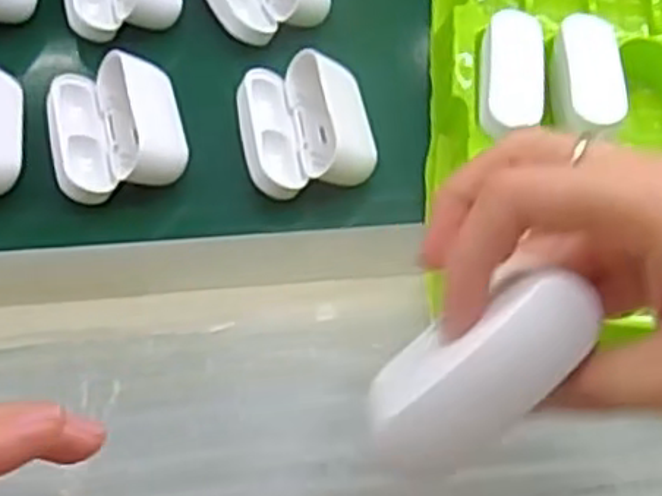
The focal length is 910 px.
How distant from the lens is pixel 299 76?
0.400m

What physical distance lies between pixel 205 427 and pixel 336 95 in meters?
0.147

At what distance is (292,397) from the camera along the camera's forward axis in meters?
0.326

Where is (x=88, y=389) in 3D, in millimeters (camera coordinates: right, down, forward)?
(-85, 49, 326)

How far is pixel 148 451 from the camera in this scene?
315mm

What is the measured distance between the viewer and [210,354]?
0.338 m

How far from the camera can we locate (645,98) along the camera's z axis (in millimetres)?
415

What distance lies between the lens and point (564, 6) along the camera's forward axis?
0.443 m

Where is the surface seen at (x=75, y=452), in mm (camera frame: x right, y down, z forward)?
(-59, 47, 217)

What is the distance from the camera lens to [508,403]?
0.727 ft

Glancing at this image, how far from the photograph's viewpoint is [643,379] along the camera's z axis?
0.219 metres

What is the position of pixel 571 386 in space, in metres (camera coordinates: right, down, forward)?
(0.059, 0.034, 0.228)

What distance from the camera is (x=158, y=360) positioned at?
1.106ft
